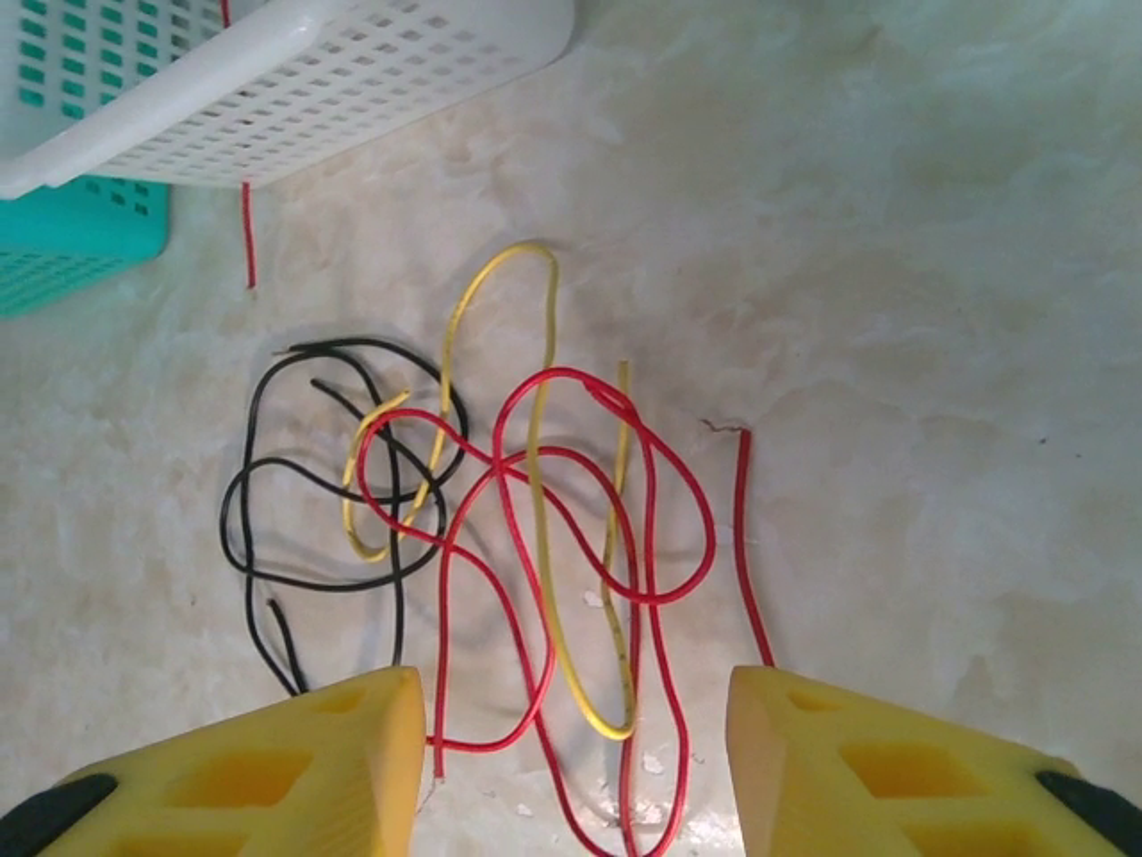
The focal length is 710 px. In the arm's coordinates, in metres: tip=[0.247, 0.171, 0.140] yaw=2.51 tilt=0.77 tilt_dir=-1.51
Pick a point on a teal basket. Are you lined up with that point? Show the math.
Teal basket: at (68, 236)
Where the gripper would land if it went straight down: (809, 598)
Gap right in the image ≈ -0.324 m
Gap up in the image ≈ 0.160 m
Image right, in the arm's axes = (cos(yaw), sin(yaw)) = (cos(2.51), sin(2.51)) = (-0.807, 0.590)
Image up, in the arm's axes = (-sin(yaw), cos(yaw)) = (-0.590, -0.807)
Move = gap right × image right + gap up × image up = -0.324 × (-0.807, 0.590) + 0.160 × (-0.590, -0.807) = (0.167, -0.320) m
Goal = tip + move = (0.247, 0.171) + (0.167, -0.320) = (0.414, -0.149) m
Length of the move = √(0.167² + (-0.320)²) = 0.361 m
Lined up (within 0.02 m)? 0.361 ≥ 0.02, so no
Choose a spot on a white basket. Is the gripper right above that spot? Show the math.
White basket: at (204, 84)
Where the gripper would land if it went straight down: (809, 598)
Gap right in the image ≈ -0.136 m
Gap up in the image ≈ 0.148 m
Image right, in the arm's axes = (cos(yaw), sin(yaw)) = (cos(2.51), sin(2.51)) = (-0.807, 0.590)
Image up, in the arm's axes = (-sin(yaw), cos(yaw)) = (-0.590, -0.807)
Move = gap right × image right + gap up × image up = -0.136 × (-0.807, 0.590) + 0.148 × (-0.590, -0.807) = (0.022, -0.200) m
Goal = tip + move = (0.247, 0.171) + (0.022, -0.200) = (0.269, -0.029) m
Length of the move = √(0.022² + (-0.200)²) = 0.201 m
Lined up (within 0.02 m)? 0.201 ≥ 0.02, so no
